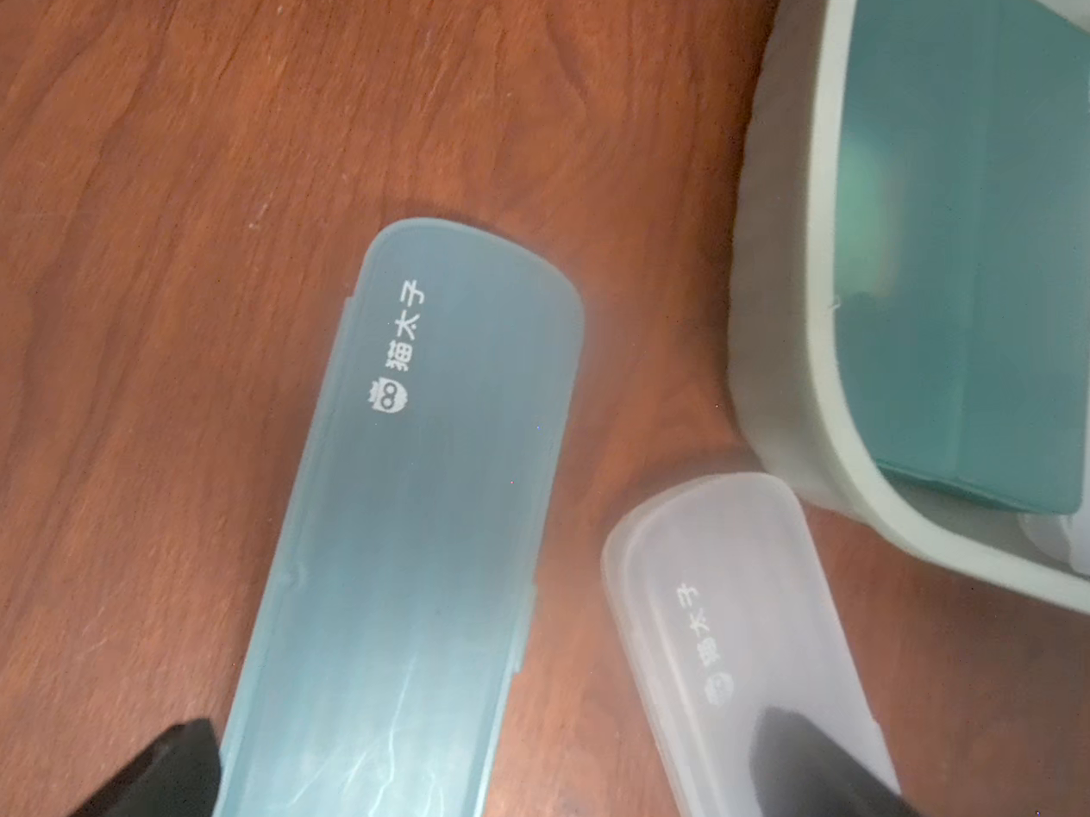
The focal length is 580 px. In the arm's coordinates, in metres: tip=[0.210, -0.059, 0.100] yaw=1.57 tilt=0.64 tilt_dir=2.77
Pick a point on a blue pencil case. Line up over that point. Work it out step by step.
Blue pencil case: at (420, 547)
Where the gripper would land: (420, 623)
Gap right in the picture ≈ 0.000 m
Gap up in the picture ≈ 0.021 m
Picture right, in the arm's axes = (cos(yaw), sin(yaw)) = (cos(1.57), sin(1.57)) = (0.001, 1.000)
Picture up, in the arm's axes = (-sin(yaw), cos(yaw)) = (-1.000, 0.001)
Move = gap right * picture right + gap up * picture up = 0.000 * (0.001, 1.000) + 0.021 * (-1.000, 0.001) = (-0.021, 0.000) m
Goal = tip + move = (0.210, -0.059) + (-0.021, 0.000) = (0.189, -0.059) m
Length of the move = sqrt((-0.021)^2 + 0.000^2) = 0.021 m
Lined up before moving (within 0.02 m)? 0.021 >= 0.02, so no
